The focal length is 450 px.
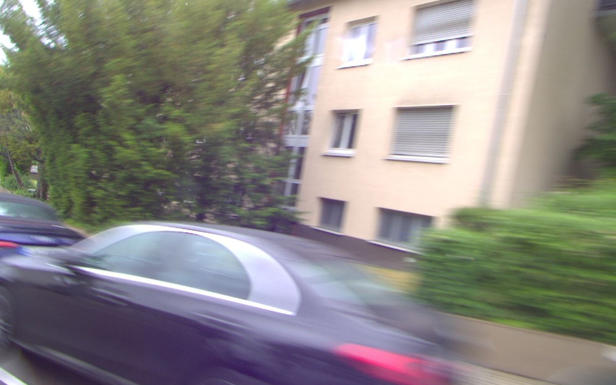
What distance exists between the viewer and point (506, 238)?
5.41 metres

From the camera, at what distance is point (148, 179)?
966 cm

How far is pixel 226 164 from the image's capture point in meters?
11.6

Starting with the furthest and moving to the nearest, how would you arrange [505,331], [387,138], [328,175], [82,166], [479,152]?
[328,175] > [387,138] > [479,152] > [82,166] > [505,331]

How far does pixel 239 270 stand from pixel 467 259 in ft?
12.2

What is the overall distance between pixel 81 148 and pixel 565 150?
40.8 ft

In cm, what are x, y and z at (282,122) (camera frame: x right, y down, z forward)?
(-79, -203, 1356)

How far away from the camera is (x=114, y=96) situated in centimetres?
888

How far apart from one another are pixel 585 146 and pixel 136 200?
1188 centimetres

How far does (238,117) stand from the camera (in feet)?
39.2

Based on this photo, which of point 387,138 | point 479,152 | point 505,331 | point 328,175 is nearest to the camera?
point 505,331

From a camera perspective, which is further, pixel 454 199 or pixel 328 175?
pixel 328 175

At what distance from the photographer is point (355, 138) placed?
54.5 ft

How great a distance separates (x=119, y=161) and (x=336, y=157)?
22.5ft

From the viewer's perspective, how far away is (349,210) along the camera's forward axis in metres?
13.6

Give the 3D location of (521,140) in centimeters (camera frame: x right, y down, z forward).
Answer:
(485, -112, 1057)

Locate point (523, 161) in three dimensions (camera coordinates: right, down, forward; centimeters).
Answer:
(496, -68, 1073)

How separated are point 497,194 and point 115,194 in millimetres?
8816

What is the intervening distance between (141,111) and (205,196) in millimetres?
2621

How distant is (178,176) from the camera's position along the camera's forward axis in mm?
10317

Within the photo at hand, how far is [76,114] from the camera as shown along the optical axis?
10.5 meters

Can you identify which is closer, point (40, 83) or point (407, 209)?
point (40, 83)

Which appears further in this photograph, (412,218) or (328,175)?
(328,175)
